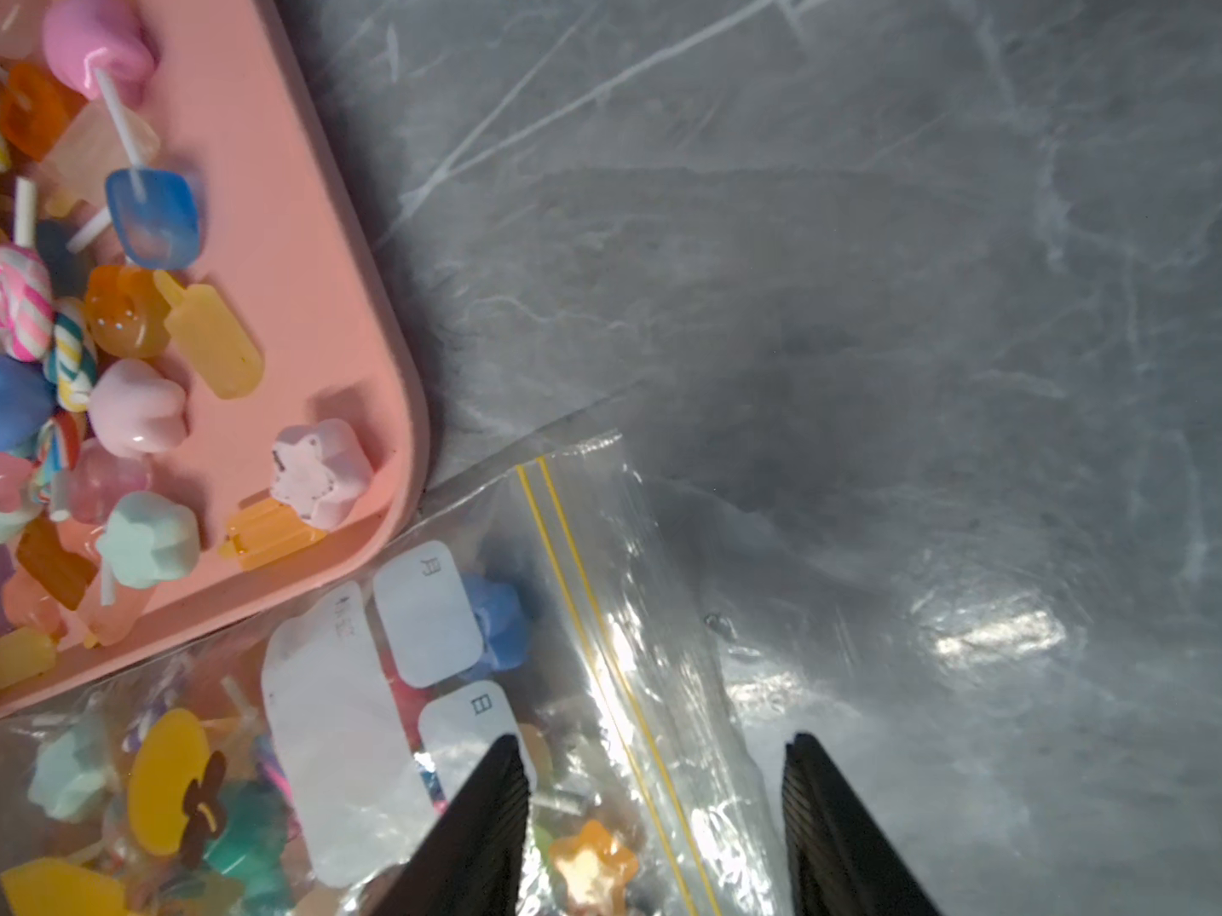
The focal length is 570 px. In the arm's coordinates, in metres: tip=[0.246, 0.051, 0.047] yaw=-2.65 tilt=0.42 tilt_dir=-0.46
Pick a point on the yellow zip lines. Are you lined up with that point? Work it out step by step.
Yellow zip lines: at (602, 651)
Spot straight below the gripper: (699, 654)
Error right in the picture ≈ -0.024 m
Error up in the picture ≈ -0.003 m
Picture right, in the arm's axes = (cos(yaw), sin(yaw)) = (cos(-2.65), sin(-2.65)) = (-0.882, -0.472)
Picture up, in the arm's axes = (-sin(yaw), cos(yaw)) = (0.472, -0.882)
Move = error right * picture right + error up * picture up = -0.024 * (-0.882, -0.472) + (-0.003) * (0.472, -0.882) = (0.020, 0.014) m
Target = tip + move = (0.246, 0.051) + (0.020, 0.014) = (0.266, 0.065) m
Length of the move = sqrt(0.020^2 + 0.014^2) = 0.024 m
Lined up (within 0.02 m)? 0.024 >= 0.02, so no
